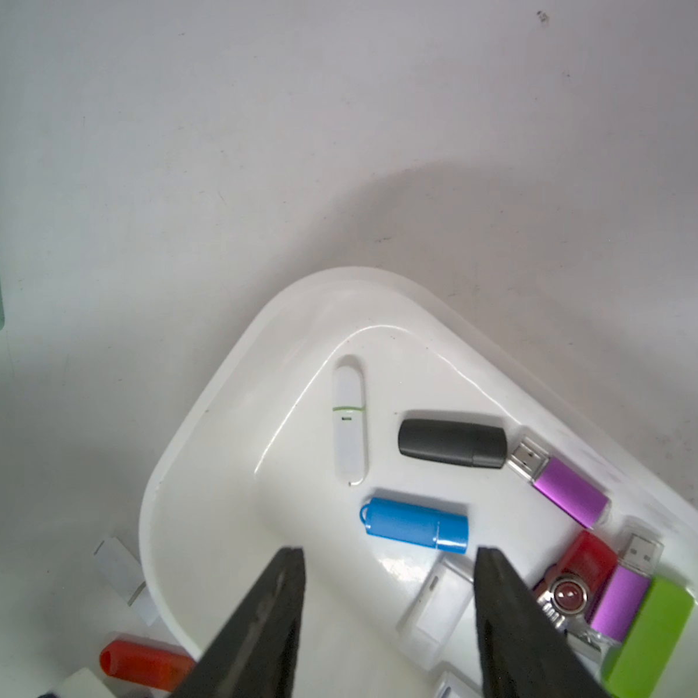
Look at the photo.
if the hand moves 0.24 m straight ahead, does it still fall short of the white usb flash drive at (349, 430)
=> no
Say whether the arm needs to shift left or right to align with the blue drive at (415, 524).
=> right
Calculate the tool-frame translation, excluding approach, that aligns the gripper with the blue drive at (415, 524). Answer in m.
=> right: 0.017 m, down: 0.072 m
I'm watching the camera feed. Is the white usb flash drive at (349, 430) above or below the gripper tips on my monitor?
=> above
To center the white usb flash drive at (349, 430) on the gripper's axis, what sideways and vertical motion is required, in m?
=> left: 0.016 m, down: 0.041 m
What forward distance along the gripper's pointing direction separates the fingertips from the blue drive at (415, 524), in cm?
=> around 7.5 cm
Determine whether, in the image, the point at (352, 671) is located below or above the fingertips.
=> below
